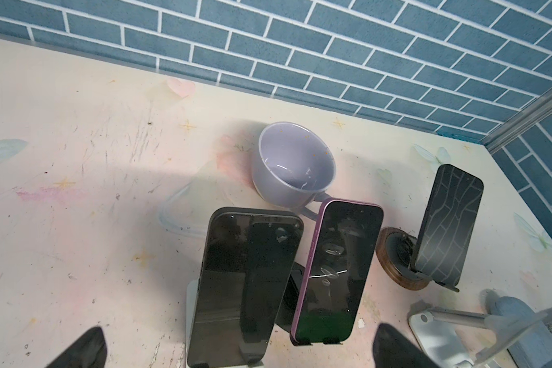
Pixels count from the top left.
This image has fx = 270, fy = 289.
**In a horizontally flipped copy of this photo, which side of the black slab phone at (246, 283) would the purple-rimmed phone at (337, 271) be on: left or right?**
Left

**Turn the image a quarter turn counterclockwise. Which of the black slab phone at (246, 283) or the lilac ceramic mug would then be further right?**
The black slab phone

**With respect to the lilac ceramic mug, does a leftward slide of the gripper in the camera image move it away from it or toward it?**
Away from it

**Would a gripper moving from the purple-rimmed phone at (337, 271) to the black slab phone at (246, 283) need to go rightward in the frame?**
No

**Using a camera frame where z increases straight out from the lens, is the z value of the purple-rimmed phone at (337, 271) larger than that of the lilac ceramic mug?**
No

